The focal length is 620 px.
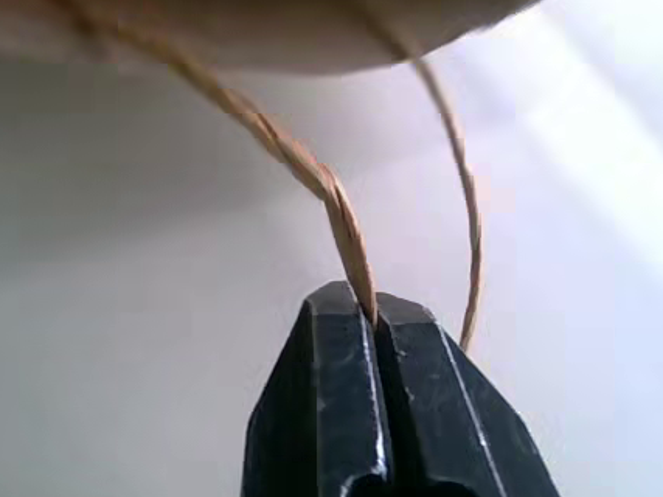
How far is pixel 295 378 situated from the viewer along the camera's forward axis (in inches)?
2.69

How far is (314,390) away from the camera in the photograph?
65 mm

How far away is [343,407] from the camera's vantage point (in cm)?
6.4

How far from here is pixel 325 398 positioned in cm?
6.5

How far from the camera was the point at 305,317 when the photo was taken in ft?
0.256

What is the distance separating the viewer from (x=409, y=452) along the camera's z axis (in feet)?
0.201

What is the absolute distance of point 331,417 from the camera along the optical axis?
0.063 meters
